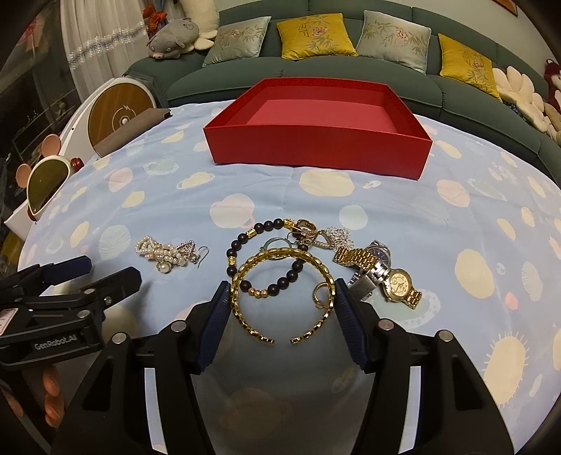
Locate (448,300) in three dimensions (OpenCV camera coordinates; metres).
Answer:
(0.122, 0.053, 0.115)

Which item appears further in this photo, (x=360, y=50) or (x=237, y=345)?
(x=360, y=50)

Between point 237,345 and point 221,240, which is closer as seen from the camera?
point 237,345

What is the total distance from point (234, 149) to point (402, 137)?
17.4cm

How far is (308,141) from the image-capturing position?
19.8 cm

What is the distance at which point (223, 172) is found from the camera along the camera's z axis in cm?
23.5

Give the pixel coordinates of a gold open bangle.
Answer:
[281, 251]

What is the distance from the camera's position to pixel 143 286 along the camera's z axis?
0.15 meters

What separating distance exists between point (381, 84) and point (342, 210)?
30.8cm

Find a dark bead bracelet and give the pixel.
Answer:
(238, 241)

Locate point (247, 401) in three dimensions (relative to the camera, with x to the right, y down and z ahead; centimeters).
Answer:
(-1.9, 10.2, 9.3)

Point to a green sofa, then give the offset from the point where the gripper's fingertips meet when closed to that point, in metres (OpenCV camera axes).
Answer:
(315, 67), offset (0.152, -0.733, 0.614)

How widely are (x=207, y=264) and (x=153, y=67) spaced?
1399 mm

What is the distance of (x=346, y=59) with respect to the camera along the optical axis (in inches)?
30.53

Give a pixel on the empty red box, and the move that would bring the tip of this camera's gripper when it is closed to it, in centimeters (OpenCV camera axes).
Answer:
(315, 154), offset (3.4, -11.0, 7.8)

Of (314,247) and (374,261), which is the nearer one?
(374,261)

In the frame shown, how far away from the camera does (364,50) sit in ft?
2.74

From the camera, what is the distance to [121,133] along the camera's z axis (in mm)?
389

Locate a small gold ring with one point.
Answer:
(320, 292)

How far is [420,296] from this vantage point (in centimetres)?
12.0

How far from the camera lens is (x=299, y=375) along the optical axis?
0.338 ft

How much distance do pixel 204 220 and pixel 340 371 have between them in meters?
0.16
